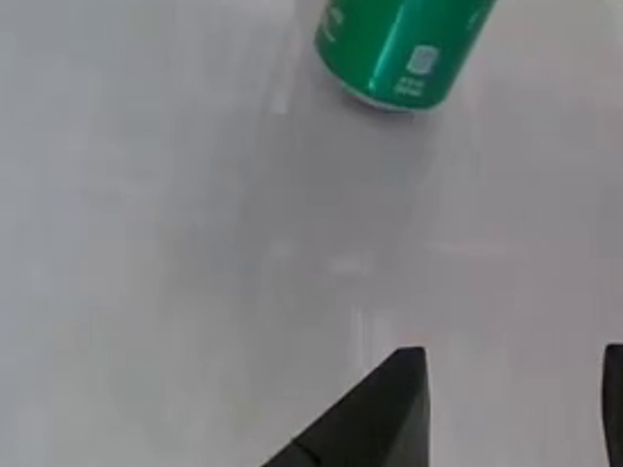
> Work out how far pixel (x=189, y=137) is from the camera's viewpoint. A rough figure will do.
310 mm
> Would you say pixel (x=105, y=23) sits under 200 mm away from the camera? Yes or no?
no
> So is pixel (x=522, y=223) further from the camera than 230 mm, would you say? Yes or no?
yes
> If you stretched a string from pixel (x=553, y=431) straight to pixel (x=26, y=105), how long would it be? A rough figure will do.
234 mm
